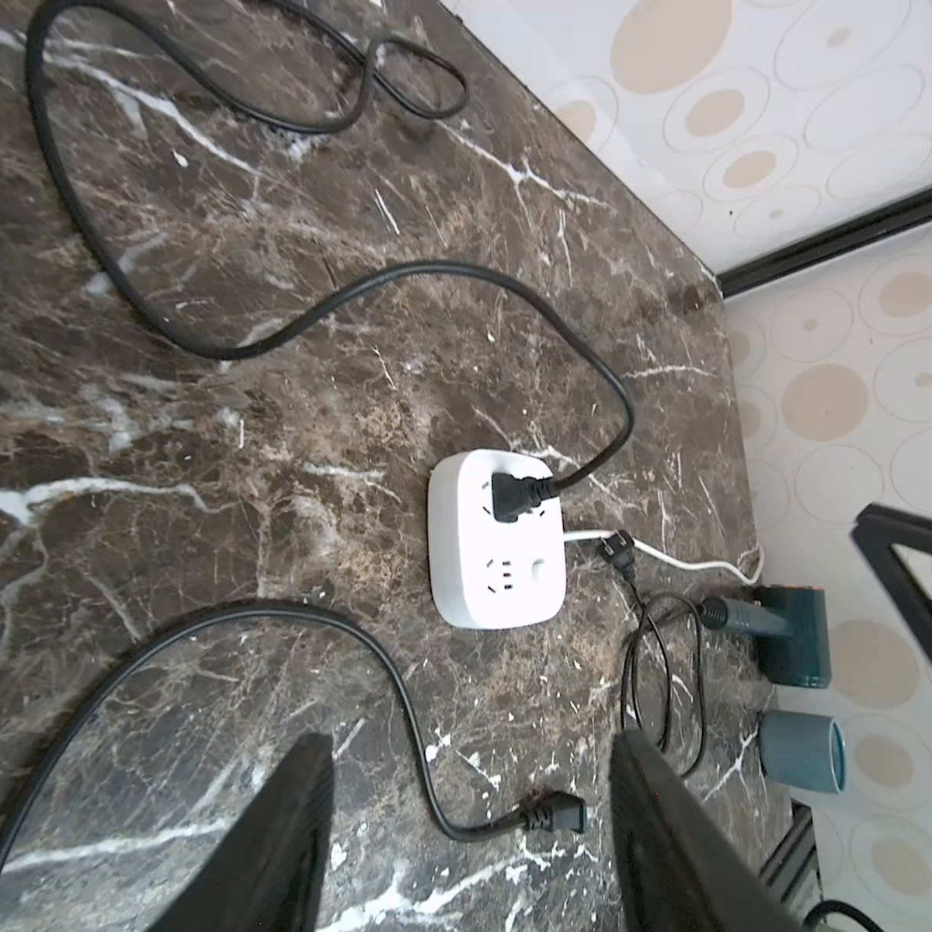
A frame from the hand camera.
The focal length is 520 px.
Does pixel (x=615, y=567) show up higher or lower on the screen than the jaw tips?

In the picture, pixel (x=615, y=567) appears higher than the jaw tips.

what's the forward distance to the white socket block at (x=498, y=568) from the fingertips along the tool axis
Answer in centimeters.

The white socket block at (x=498, y=568) is 17.9 centimeters ahead.

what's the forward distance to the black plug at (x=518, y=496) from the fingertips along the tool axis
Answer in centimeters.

The black plug at (x=518, y=496) is 20.0 centimeters ahead.

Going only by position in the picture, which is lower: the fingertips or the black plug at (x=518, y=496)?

In the picture, the fingertips appear lower than the black plug at (x=518, y=496).

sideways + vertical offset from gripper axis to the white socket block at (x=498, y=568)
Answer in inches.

To center the white socket block at (x=498, y=568) on the tool axis, the gripper moves 0.7 inches right and 3.8 inches down.

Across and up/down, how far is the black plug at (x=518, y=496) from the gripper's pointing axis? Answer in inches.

The sideways and vertical offset from the gripper's axis to the black plug at (x=518, y=496) is 1.2 inches right and 2.5 inches down.

